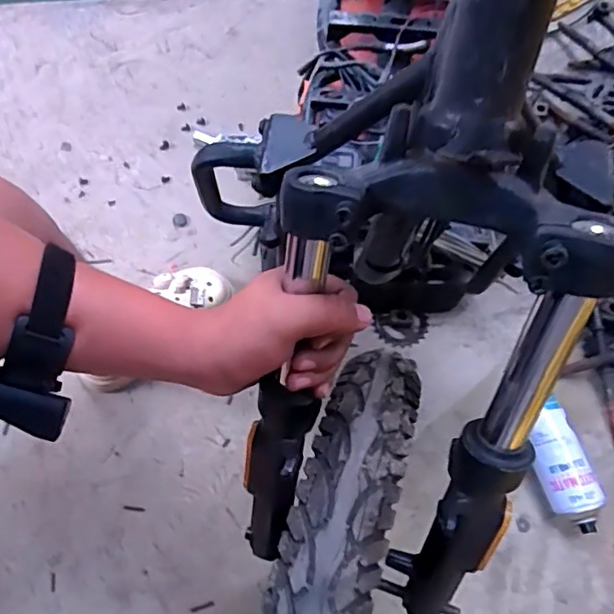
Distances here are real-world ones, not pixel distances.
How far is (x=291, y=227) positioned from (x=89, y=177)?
84.2cm

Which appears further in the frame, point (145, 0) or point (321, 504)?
point (145, 0)

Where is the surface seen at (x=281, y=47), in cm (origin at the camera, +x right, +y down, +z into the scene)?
(-6.7, -54.6, 121.3)

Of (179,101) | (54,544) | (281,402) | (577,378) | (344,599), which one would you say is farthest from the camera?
(179,101)

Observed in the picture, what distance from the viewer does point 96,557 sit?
0.771m

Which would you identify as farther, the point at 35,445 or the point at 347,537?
the point at 35,445

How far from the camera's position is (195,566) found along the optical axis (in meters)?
0.784

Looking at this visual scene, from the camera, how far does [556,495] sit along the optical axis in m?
0.820

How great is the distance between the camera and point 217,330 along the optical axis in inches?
13.84

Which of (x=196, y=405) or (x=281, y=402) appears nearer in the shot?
(x=281, y=402)

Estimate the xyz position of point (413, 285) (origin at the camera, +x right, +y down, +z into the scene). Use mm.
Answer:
(148, -30, 883)

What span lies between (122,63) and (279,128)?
2.968ft

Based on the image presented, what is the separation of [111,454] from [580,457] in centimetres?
66.8

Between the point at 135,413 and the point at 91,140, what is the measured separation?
0.574m

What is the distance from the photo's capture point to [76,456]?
0.822 meters

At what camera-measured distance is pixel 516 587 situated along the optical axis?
0.815 metres

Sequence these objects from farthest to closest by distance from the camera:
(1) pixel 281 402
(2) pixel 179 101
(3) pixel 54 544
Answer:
1. (2) pixel 179 101
2. (3) pixel 54 544
3. (1) pixel 281 402

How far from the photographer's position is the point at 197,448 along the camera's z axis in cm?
85.0

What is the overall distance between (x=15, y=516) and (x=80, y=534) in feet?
0.349

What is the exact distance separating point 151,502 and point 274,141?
1.971 ft

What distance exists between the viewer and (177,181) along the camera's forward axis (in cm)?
104.5

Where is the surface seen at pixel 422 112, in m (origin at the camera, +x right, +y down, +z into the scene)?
(0.059, -0.106, 0.326)

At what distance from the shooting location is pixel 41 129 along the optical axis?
41.85 inches
